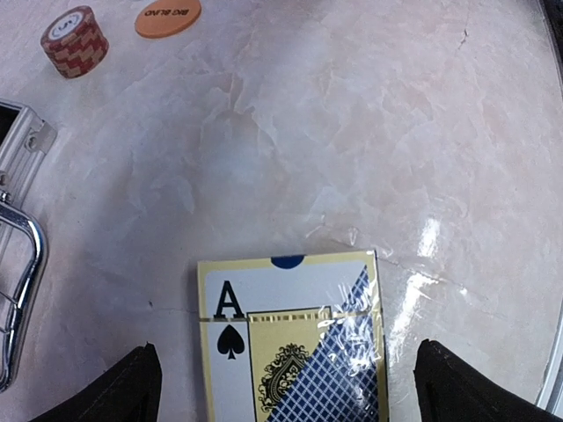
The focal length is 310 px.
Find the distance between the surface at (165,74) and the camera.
161 millimeters

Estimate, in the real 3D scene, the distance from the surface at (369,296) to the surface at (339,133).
81 millimeters

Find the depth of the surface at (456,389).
65 millimeters

